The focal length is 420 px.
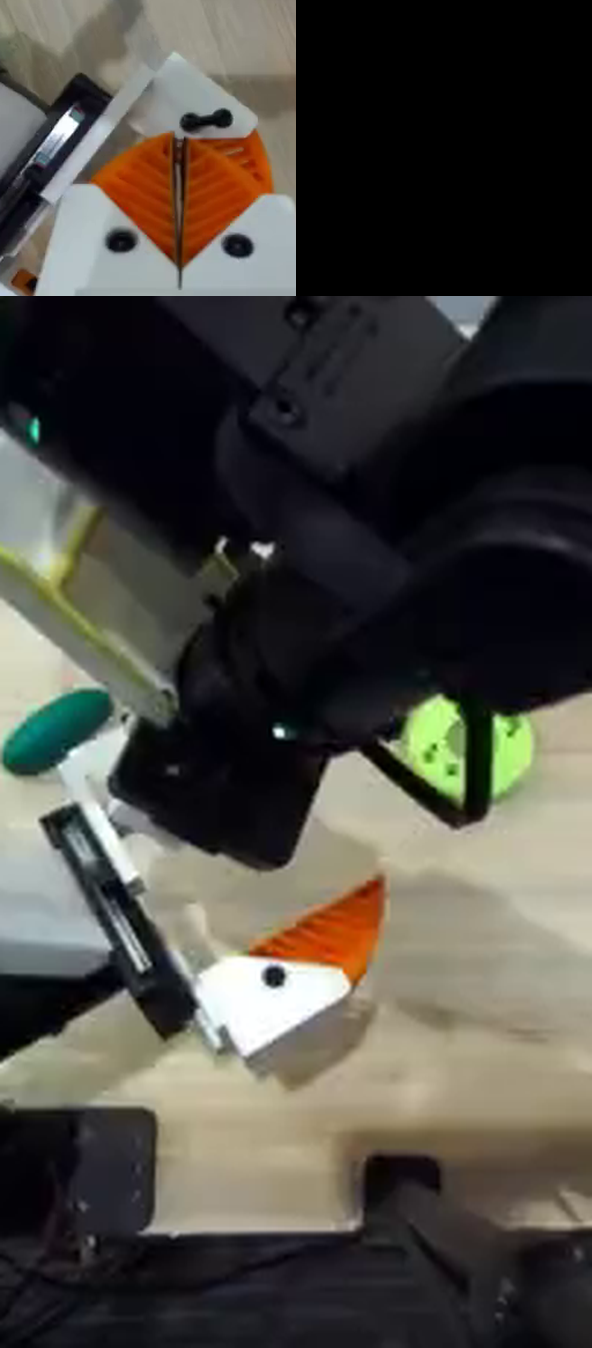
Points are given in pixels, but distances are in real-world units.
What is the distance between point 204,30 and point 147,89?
192mm

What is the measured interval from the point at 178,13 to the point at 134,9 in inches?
1.48

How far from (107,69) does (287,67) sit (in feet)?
0.509

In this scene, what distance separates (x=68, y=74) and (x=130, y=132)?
0.240 feet

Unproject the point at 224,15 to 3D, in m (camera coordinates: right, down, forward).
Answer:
(0.065, -0.113, 0.352)

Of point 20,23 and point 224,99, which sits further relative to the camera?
point 20,23

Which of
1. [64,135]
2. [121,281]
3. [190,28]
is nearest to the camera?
[121,281]

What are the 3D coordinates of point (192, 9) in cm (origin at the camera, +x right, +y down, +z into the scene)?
(3.8, -11.8, 35.4)

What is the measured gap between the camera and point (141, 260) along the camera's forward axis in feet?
0.387

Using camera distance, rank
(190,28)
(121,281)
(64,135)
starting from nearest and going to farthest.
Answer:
1. (121,281)
2. (64,135)
3. (190,28)

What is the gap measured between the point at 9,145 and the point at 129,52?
21.1 centimetres

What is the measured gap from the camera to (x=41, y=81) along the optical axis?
37.3 centimetres

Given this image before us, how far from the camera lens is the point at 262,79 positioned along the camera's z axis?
357 mm

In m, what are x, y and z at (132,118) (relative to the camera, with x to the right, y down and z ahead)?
(-0.007, -0.013, 0.188)

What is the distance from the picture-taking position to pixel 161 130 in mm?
189

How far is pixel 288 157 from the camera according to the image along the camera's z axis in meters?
0.365

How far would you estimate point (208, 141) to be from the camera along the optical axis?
0.197 meters

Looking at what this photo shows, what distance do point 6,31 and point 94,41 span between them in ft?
0.251

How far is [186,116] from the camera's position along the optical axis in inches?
7.33

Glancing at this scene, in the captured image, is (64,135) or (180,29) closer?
(64,135)

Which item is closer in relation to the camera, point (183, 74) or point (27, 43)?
point (183, 74)

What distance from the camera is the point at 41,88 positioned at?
0.373 meters

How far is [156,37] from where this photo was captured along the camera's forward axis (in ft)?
1.179
